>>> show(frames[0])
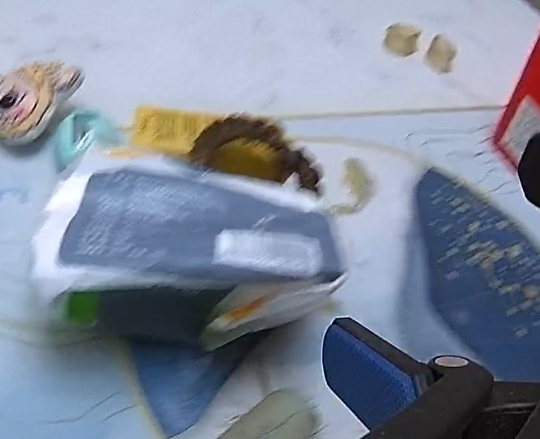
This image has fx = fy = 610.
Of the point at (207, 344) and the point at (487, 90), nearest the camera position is the point at (207, 344).
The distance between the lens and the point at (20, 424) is 20 centimetres.
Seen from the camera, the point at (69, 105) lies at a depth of 33 centimetres.
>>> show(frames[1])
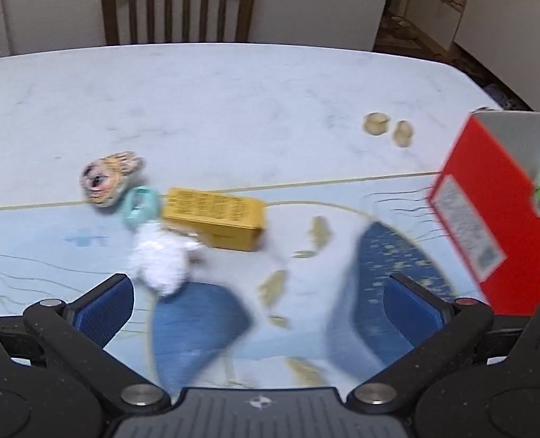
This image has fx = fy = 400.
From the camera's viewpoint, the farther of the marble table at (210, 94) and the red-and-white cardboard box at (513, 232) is the marble table.
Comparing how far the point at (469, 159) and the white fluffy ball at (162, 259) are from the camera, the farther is the point at (469, 159).
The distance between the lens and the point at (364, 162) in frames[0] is 36 centimetres.
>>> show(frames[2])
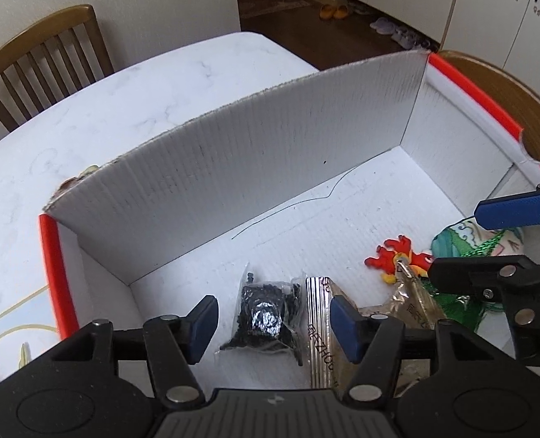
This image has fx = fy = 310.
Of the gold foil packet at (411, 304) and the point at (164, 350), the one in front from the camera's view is the point at (164, 350).
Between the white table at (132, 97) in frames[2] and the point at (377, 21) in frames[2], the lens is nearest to the white table at (132, 97) in frames[2].
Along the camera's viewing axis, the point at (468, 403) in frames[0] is 9 centimetres out.
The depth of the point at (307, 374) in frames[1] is 26 centimetres.
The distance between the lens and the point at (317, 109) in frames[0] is 38 centimetres.
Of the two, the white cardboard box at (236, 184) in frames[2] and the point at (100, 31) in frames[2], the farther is the point at (100, 31) in frames[2].
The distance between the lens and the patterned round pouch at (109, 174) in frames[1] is 31 centimetres.
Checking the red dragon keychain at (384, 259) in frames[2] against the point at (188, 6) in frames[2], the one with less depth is the red dragon keychain at (384, 259) in frames[2].
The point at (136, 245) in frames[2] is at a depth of 19 centimetres.
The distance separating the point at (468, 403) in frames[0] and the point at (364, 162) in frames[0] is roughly 27 centimetres.
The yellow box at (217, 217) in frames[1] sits 30 centimetres from the camera.
